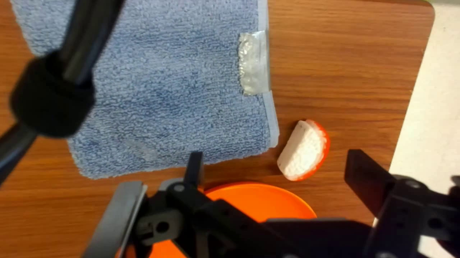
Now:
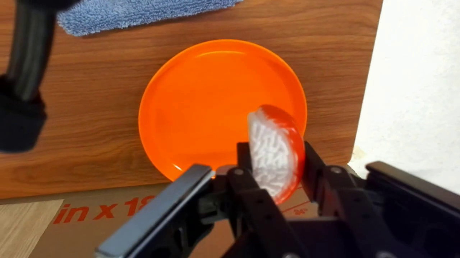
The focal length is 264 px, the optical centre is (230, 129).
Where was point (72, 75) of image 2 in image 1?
[84, 212]
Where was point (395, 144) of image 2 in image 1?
hidden
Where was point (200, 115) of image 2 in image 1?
hidden
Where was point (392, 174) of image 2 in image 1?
on the gripper
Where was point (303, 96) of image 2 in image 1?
hidden
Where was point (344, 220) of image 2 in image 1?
on the gripper
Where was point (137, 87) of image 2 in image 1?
hidden
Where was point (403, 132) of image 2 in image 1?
hidden
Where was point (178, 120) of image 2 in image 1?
hidden
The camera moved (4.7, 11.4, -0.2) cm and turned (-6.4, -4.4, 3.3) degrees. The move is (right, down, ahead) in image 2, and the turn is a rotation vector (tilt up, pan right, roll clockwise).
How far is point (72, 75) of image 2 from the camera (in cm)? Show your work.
Match in image 1: (84, 212)
Lens distortion: small
Without the rotation = (84, 212) rotated by (6.4, 4.4, -3.3) degrees = (117, 185)
Disparity in y = 185 − 75 = 110 px
Pixels from centre = 185 − 129 = 56 px
Depth = (focal length × move down − pixels from centre × move ahead) ÷ disparity = (264 × 11.4 − 56 × (-0.2)) ÷ 110 = (3009.6 − (-11.2)) ÷ 110 = 3020.8 ÷ 110 = 27.5 cm
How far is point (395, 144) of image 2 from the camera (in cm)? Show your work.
Match in image 1: hidden, so can't triangulate
Estimated depth ≈ 128.6 cm
